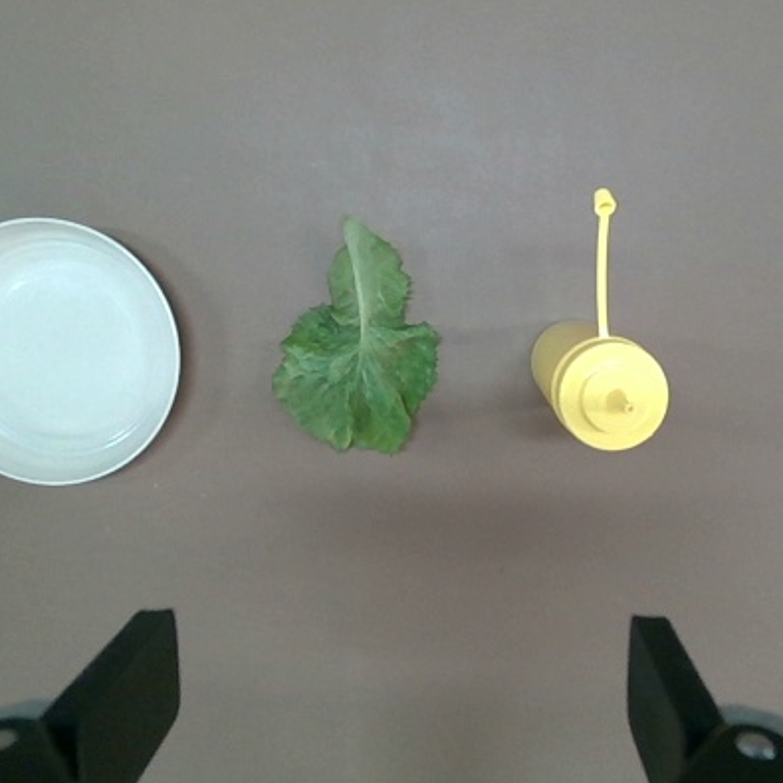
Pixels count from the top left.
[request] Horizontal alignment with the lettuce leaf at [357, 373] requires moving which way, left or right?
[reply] left
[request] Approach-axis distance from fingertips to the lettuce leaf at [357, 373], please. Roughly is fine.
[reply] 16 inches
